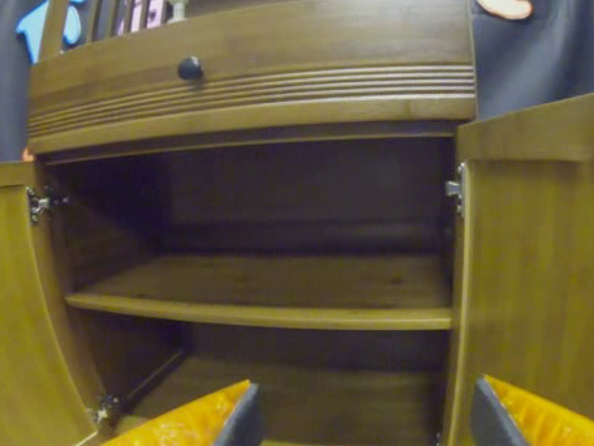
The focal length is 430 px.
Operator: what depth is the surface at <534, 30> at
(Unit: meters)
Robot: About 0.809 m.
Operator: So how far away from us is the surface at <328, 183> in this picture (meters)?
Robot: About 0.773 m.
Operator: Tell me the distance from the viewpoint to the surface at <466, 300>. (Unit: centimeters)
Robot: About 35.1 cm.
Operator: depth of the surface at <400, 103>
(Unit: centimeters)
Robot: About 36.6 cm.
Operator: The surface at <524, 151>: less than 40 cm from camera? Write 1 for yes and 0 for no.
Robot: 1
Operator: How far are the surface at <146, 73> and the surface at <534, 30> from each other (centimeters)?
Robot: About 92.0 cm.
